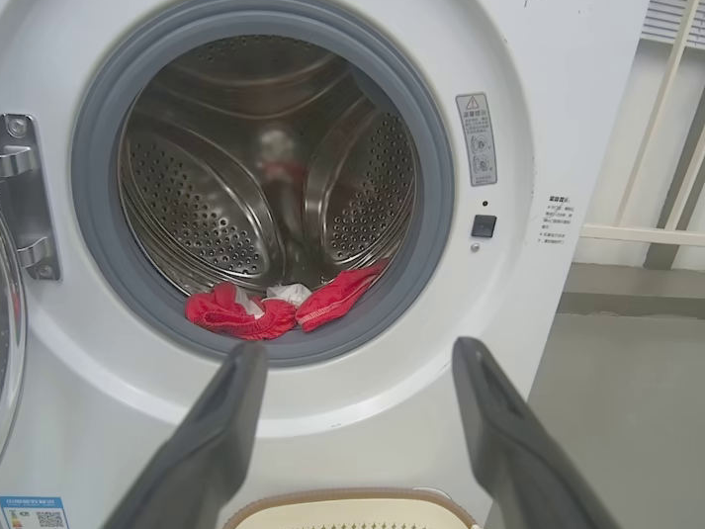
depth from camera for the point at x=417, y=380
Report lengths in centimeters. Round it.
53
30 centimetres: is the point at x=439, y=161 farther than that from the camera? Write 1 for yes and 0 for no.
1
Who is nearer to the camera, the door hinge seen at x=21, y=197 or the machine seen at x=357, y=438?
door hinge
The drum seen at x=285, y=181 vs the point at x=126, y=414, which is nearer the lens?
point at x=126, y=414
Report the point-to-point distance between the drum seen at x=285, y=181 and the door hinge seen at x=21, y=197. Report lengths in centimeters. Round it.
44
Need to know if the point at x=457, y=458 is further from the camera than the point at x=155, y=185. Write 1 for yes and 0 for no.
0
